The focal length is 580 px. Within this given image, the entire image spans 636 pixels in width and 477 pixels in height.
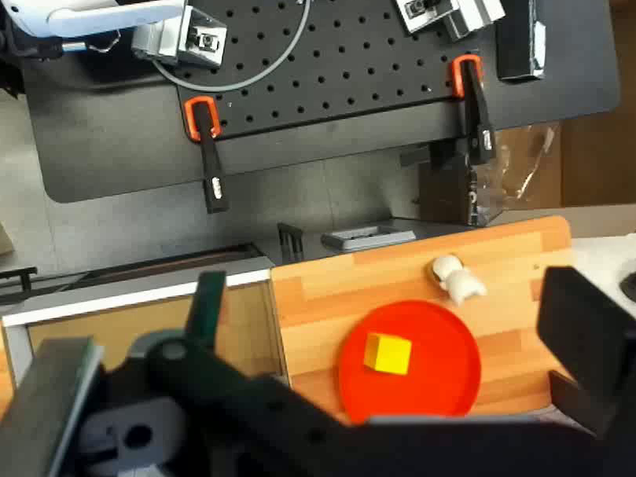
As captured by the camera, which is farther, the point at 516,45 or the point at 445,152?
the point at 445,152

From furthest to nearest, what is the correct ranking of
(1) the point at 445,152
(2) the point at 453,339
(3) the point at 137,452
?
(2) the point at 453,339
(1) the point at 445,152
(3) the point at 137,452

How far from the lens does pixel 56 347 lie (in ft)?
0.372

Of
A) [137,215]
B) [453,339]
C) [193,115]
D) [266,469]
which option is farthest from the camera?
[137,215]

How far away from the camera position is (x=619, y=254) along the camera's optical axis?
1.429m

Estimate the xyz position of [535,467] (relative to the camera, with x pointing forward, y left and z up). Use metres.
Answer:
(0.090, -0.033, -0.035)

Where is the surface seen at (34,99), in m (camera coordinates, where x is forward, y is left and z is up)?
(0.529, 0.267, 0.132)

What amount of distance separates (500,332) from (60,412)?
72.2 cm

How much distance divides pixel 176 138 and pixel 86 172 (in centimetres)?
9.1

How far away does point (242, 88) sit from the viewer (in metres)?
0.545

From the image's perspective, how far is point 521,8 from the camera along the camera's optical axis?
22.23 inches

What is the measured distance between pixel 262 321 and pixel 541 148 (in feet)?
2.910

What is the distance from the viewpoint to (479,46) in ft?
1.929

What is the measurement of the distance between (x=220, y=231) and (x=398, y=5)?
0.803m

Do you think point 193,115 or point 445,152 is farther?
point 445,152

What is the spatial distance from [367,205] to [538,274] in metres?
0.599

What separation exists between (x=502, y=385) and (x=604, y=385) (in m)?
0.667

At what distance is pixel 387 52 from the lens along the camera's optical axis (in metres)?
0.570

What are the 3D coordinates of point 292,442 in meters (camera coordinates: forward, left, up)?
(0.085, 0.004, -0.030)

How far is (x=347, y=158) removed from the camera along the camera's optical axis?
4.302ft

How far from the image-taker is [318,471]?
0.263 ft

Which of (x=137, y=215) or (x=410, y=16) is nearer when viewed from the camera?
(x=410, y=16)

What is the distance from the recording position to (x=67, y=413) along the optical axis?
9.5 centimetres
